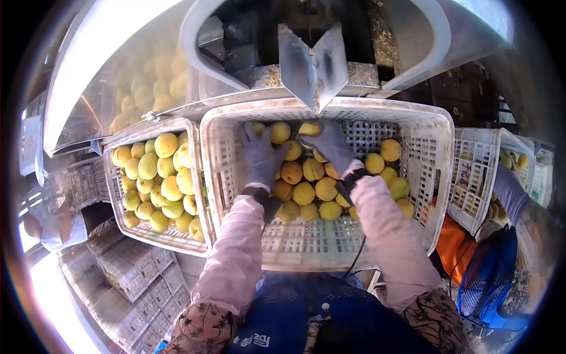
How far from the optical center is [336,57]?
18.4 cm

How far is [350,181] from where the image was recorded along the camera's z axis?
0.376m

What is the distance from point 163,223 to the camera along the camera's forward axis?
1.612 feet

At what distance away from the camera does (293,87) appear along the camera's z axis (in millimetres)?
206

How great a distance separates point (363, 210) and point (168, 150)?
503mm

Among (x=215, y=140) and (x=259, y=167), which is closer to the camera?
(x=215, y=140)

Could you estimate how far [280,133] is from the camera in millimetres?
516

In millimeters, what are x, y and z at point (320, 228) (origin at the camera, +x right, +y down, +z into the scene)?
(89, 144, 535)

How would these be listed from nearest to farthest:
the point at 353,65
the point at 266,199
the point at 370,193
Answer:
1. the point at 353,65
2. the point at 370,193
3. the point at 266,199

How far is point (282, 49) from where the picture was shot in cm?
18.5

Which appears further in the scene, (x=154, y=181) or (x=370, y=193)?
(x=154, y=181)

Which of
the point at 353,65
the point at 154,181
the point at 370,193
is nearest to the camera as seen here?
the point at 353,65

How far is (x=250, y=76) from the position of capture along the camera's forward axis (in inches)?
8.86

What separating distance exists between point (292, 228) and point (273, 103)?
37.8cm

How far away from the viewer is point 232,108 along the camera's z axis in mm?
307

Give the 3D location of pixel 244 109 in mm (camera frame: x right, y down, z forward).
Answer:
(-85, -132, 305)

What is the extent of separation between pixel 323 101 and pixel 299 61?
0.209 ft

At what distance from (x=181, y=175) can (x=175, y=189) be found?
6.6cm

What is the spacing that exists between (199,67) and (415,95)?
1625 millimetres

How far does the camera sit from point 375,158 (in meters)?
0.500

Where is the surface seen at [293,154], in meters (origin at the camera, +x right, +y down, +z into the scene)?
(0.008, -0.082, 0.537)

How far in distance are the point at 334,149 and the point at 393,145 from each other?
220 millimetres

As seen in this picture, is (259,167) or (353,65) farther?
(259,167)
